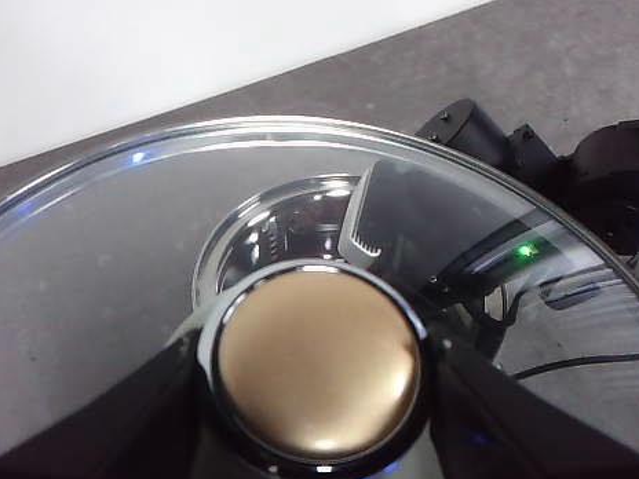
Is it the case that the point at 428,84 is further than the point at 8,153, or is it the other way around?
the point at 428,84

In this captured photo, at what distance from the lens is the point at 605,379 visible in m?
0.19

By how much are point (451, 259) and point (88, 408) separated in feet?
0.48

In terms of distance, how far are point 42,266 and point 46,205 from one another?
0.02 meters

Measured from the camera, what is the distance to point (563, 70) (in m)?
0.90

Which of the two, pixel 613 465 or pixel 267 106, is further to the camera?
pixel 267 106

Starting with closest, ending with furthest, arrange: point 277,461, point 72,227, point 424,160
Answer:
1. point 277,461
2. point 72,227
3. point 424,160

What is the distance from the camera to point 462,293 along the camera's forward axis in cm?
21.5

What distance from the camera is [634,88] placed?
0.86 meters

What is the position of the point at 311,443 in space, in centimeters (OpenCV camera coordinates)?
(-0.1, 3.3, 10.1)

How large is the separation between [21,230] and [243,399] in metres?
0.12

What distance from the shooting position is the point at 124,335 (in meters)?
0.20

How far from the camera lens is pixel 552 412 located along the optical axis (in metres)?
0.09

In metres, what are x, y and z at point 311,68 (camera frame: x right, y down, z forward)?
(-0.011, -0.255, 0.919)

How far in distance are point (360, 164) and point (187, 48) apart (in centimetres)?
65.1

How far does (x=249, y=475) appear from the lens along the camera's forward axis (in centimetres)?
11.2

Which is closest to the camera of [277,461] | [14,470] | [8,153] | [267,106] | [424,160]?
[14,470]

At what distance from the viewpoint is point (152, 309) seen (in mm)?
201

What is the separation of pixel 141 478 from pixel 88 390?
0.11 metres

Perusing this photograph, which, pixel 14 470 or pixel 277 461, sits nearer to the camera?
pixel 14 470

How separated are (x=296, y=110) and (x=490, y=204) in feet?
2.19

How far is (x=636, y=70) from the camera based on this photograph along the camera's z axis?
893 mm

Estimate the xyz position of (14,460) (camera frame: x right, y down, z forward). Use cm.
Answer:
(-3.7, 2.7, 7.8)
